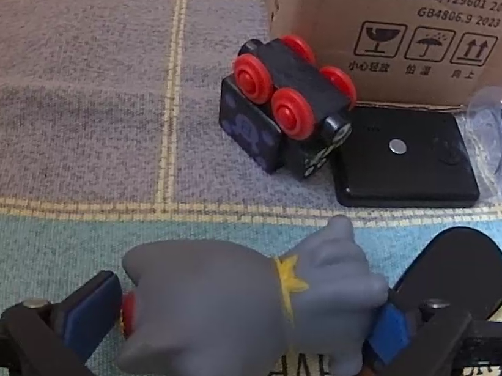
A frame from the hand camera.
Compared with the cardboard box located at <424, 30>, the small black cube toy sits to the left in the photo.
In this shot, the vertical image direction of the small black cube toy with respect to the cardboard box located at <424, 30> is down.
